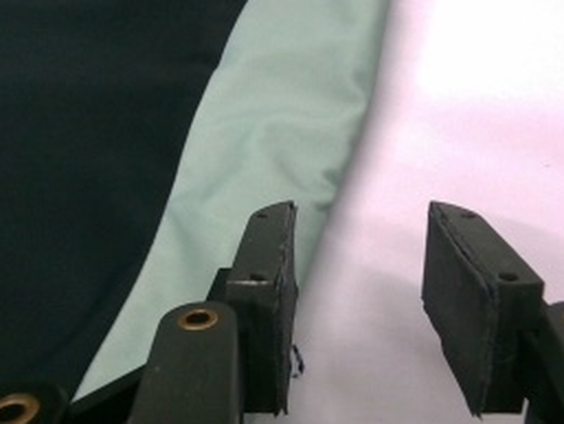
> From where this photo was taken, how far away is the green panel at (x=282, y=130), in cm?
Maybe 15.5 cm.
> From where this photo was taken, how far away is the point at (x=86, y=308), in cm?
Maybe 13.9 cm.
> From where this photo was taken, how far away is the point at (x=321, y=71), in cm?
Maybe 16.2 cm.
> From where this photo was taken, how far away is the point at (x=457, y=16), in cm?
Maybe 17.3 cm.
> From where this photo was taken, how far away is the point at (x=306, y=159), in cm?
Maybe 14.5 cm.
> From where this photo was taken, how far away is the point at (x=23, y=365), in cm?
Maybe 13.1 cm.
